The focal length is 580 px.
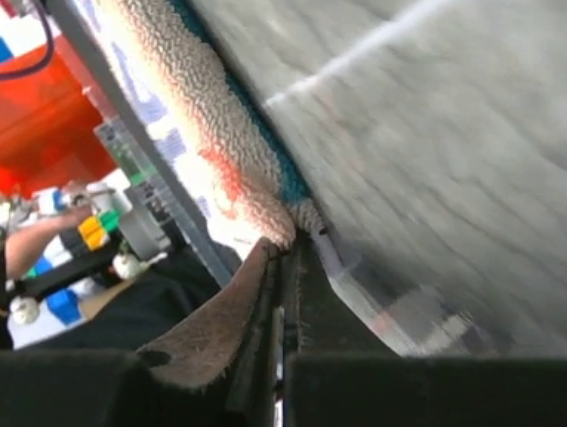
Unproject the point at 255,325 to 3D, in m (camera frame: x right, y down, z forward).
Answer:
(-0.004, 0.017, 0.090)

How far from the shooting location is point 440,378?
33 millimetres

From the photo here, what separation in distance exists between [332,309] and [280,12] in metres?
0.048

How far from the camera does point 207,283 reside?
1.119 m

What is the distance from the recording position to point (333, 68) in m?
0.085

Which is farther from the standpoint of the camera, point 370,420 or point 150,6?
point 150,6

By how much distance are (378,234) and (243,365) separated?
4.6 cm

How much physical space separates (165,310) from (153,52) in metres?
0.992

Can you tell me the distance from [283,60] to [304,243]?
50mm

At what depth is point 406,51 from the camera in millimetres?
65

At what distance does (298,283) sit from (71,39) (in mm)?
447

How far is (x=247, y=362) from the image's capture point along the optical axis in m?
0.076

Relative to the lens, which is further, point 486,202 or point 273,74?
point 273,74

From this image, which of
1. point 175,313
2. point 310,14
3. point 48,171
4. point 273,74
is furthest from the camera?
point 48,171

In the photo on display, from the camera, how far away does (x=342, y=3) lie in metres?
0.071

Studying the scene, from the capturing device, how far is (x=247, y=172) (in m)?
0.134

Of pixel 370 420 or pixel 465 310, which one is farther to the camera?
pixel 465 310

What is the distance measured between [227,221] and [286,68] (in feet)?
0.178

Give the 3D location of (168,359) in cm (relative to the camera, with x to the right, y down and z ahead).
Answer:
(-1.4, 1.8, 7.5)

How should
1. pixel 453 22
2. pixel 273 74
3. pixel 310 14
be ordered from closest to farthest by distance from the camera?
pixel 453 22 → pixel 310 14 → pixel 273 74

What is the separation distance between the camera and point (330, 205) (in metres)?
0.127

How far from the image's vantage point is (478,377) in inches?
1.30

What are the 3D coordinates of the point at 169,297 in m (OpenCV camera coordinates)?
(-0.211, 0.154, 1.105)
